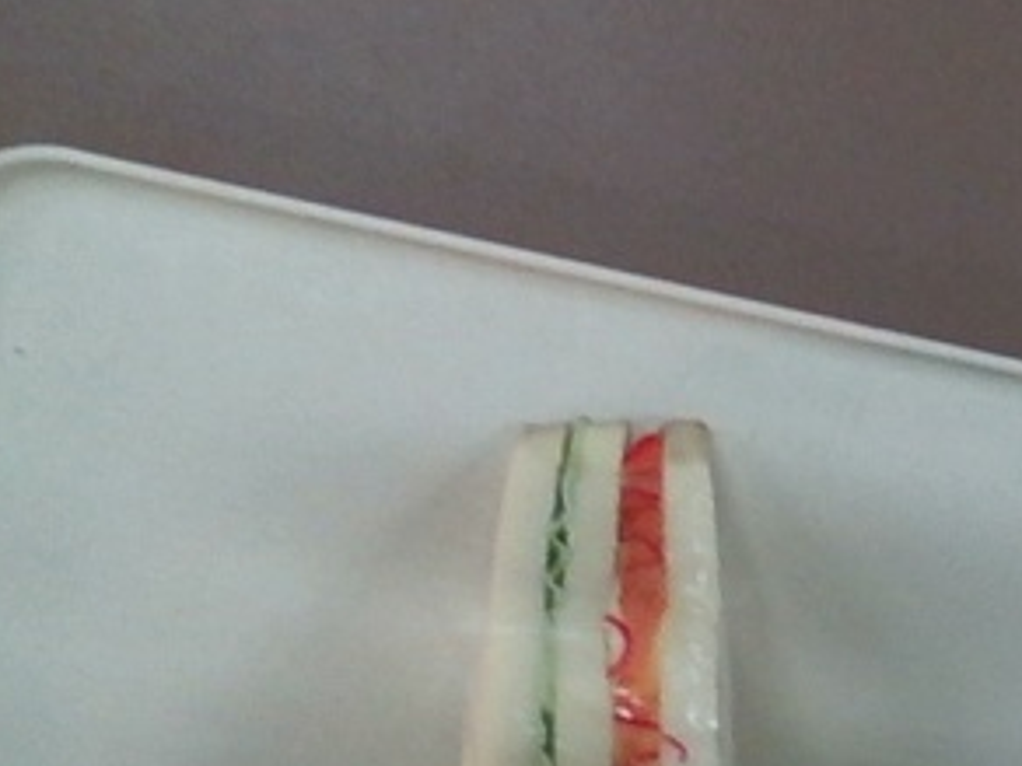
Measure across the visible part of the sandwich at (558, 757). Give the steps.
Actual size ≈ 6.0 cm
Edges: (460, 757), (726, 757)
Apparent size = 726 - 460 = 266 px
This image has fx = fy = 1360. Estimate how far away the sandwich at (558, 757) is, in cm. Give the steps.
Depth = focal length × actual size / apparent size = 1360 × 6.0 / 266 = 30.7 cm
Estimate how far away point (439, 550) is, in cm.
34.1
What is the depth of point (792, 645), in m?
0.35
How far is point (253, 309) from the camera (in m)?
0.33
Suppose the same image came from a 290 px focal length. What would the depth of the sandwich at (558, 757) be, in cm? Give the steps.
Depth = focal length × actual size / apparent size = 290 × 6.0 / 266 = 6.5 cm
